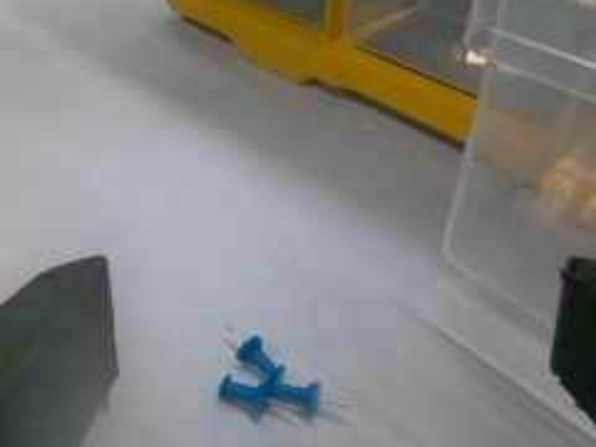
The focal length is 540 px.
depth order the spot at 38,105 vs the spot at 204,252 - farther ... spot at 38,105
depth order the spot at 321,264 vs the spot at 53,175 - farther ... spot at 53,175
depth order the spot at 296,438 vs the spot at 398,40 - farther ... spot at 398,40
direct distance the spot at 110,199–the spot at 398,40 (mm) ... 142
